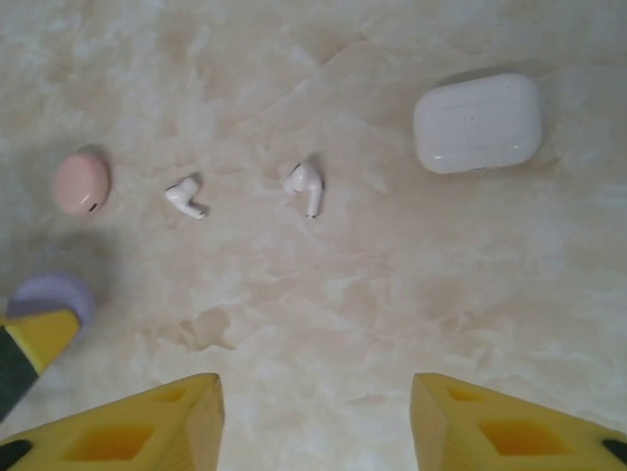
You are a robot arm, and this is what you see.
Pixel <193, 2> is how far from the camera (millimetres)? 320 millimetres, roughly.
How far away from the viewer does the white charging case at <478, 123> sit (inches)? Looks like 8 inches.
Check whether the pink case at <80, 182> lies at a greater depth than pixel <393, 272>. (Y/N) Y
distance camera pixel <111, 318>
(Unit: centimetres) 32 centimetres or so.
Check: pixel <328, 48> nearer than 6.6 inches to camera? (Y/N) N
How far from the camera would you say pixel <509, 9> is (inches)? Roughly 9 inches from the viewpoint.
